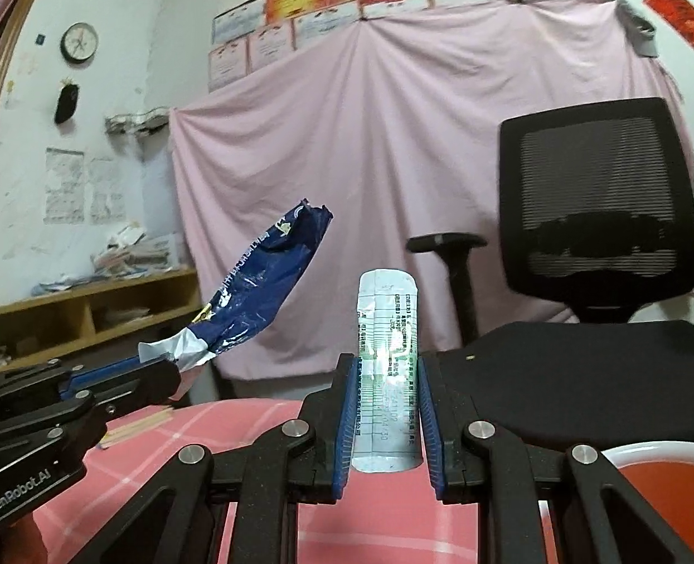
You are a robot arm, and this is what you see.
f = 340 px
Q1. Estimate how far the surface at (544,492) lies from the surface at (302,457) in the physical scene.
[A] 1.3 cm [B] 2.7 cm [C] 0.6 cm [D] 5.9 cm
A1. D

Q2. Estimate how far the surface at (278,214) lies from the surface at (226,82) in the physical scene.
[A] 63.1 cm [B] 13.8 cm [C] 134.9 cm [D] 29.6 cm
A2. A

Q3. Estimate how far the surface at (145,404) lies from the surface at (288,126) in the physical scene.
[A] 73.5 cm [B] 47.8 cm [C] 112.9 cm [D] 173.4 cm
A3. C

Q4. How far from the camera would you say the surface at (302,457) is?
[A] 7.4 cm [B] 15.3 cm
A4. A

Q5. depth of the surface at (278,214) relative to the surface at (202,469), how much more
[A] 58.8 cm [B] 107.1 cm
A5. B

